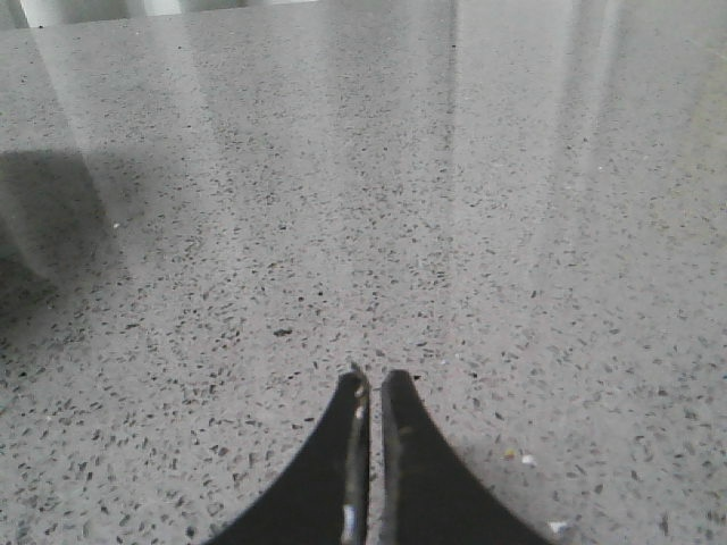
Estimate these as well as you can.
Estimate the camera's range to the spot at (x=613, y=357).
About 6.8 inches
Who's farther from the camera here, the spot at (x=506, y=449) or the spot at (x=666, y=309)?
The spot at (x=666, y=309)
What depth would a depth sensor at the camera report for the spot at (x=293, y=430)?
About 6.3 inches
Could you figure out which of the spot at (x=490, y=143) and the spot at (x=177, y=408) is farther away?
The spot at (x=490, y=143)
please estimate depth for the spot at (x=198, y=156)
About 12.2 inches
